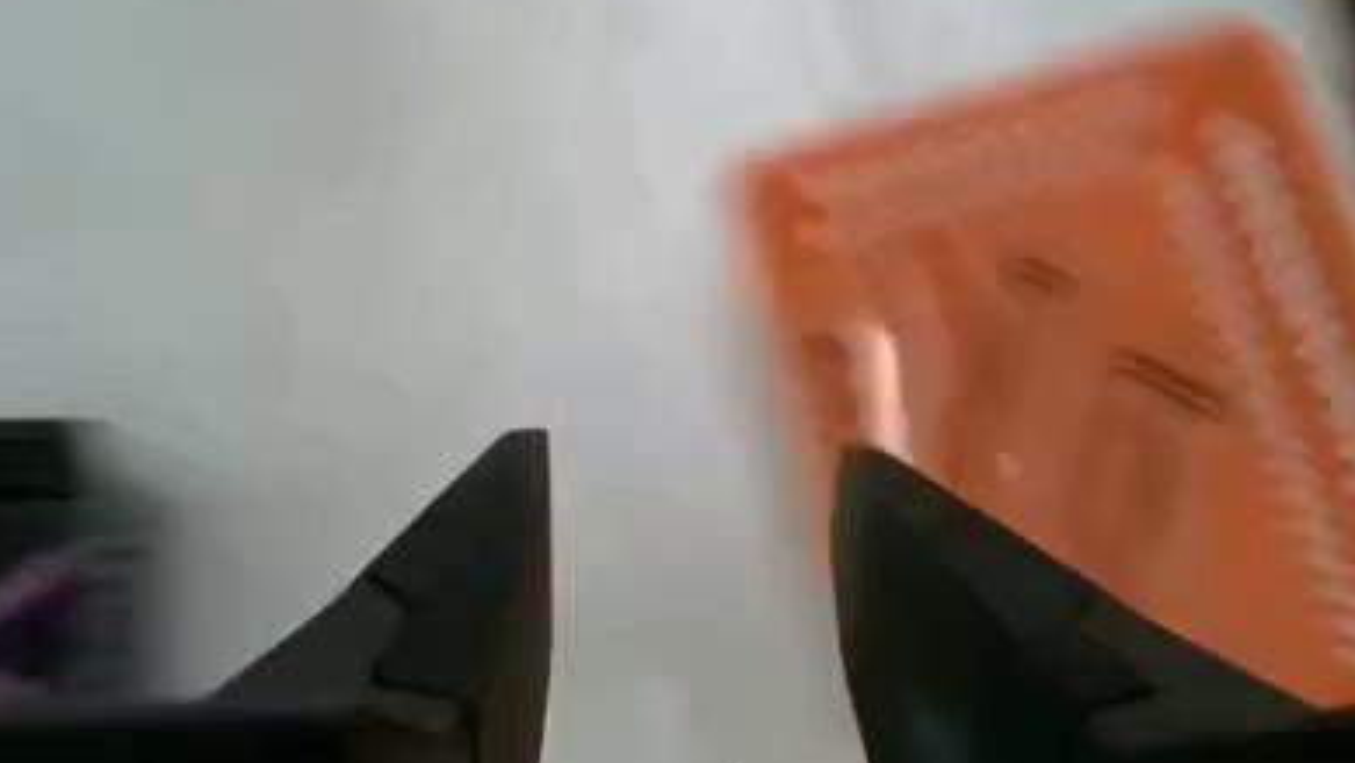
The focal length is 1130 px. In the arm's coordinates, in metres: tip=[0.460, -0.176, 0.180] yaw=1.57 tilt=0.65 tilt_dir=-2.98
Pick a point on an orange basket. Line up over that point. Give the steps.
Orange basket: at (1276, 301)
Spot straight below the gripper: (719, 571)
Offset right in the image ≈ 0.118 m
Offset up in the image ≈ 0.053 m
Image right, in the arm's axes = (cos(yaw), sin(yaw)) = (cos(1.57), sin(1.57)) = (0.001, 1.000)
Image up, in the arm's axes = (-sin(yaw), cos(yaw)) = (-1.000, 0.001)
Move = offset right · image right + offset up · image up = 0.118 · (0.001, 1.000) + 0.053 · (-1.000, 0.001) = (-0.053, 0.118) m
Goal = tip + move = (0.460, -0.176) + (-0.053, 0.118) = (0.407, -0.058) m
Length of the move = √((-0.053)² + 0.118²) = 0.129 m
Lined up before the move (within 0.02 m)? 0.129 ≥ 0.02, so no
